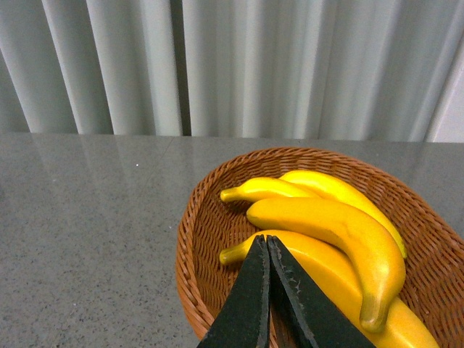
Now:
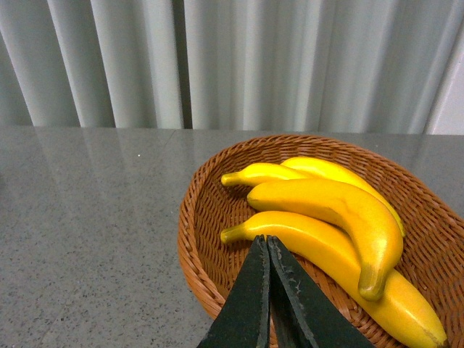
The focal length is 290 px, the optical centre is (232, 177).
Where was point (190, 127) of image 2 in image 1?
[189, 135]
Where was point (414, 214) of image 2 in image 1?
[416, 234]
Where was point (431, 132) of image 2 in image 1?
[432, 139]
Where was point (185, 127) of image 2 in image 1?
[184, 134]
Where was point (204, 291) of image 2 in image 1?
[202, 325]
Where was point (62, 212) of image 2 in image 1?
[59, 227]
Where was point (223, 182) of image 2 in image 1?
[222, 198]
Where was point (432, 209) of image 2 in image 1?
[434, 230]
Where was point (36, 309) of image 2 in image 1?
[31, 334]
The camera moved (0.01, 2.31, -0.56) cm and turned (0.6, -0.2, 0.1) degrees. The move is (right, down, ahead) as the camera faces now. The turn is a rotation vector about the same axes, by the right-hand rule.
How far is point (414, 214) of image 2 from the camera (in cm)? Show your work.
Same point in image 1: (416, 234)
Lens distortion: small
Corrected for the turn = (416, 234) rotated by (-0.6, 0.2, -0.1) degrees = (418, 237)
Disparity in y = 237 - 214 = 23 px
Pixels from centre = 237 - 177 = 60 px
Depth = (focal length × move down - pixels from centre × move ahead) / disparity = (290 × 2.31 - 60 × (-0.56)) / 23 = (669.9 - (-33.6)) / 23 = 703.5 / 23 = 30.6 cm
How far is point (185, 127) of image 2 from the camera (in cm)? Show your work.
Same point in image 1: (184, 134)
Lens distortion: small
Corrected for the turn = (184, 134) rotated by (-0.6, 0.2, -0.1) degrees = (185, 137)
Disparity in y = 137 - 127 = 10 px
Pixels from centre = 137 - 177 = -40 px
Depth = (focal length × move down - pixels from centre × move ahead) / disparity = (290 × 2.31 - (-40) × (-0.56)) / 10 = (669.9 - 22.4) / 10 = 647.5 / 10 = 64.8 cm
